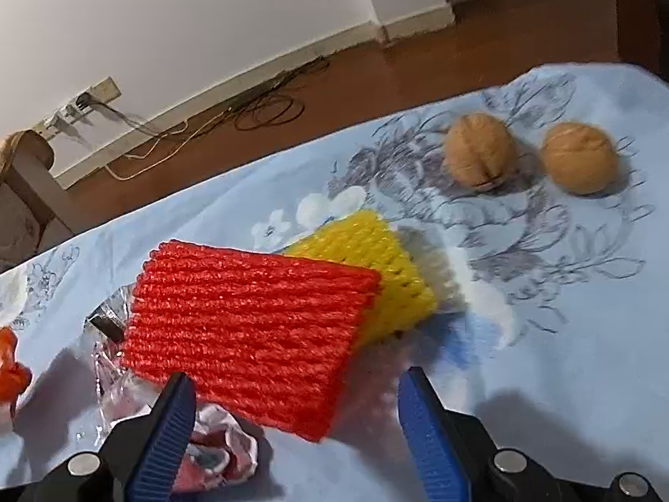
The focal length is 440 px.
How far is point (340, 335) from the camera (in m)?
0.145
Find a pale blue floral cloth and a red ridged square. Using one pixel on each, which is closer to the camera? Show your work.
Pale blue floral cloth: at (647, 326), depth ~ 12.7 cm
Red ridged square: at (261, 329), depth ~ 15.4 cm
Compare the depths: 12.7 < 15.4
Closer: pale blue floral cloth
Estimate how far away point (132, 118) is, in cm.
161.4
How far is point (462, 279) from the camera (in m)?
0.176
